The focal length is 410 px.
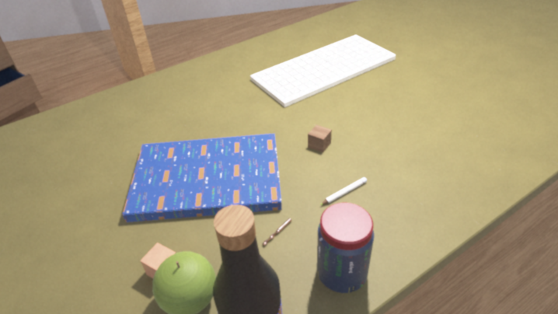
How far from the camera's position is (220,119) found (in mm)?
788

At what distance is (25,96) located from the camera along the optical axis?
1921mm

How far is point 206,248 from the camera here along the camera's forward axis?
22.34 inches

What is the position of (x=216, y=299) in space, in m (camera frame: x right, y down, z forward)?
(-0.054, 0.122, 0.355)

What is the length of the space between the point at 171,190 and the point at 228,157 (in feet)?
0.353

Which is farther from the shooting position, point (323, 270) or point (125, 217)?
point (125, 217)

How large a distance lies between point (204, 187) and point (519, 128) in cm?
55.1

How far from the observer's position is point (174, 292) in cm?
45.4

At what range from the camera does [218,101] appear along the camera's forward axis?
0.834 meters

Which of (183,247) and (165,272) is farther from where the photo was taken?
(183,247)

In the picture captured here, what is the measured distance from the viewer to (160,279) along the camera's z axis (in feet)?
1.521

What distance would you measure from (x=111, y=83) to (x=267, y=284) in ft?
7.541

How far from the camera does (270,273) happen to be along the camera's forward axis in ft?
1.163

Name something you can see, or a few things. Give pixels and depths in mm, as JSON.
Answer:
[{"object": "block", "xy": [319, 138], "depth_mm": 686}, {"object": "book", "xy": [204, 178], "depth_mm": 644}, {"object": "bottle", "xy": [245, 282], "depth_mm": 332}, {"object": "pen", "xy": [344, 191], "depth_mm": 625}]

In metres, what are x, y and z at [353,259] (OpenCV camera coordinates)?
(0.081, 0.112, 0.457)

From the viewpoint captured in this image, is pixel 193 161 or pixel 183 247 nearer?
pixel 183 247

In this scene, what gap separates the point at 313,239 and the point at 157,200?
239 millimetres

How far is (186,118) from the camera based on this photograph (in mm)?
795
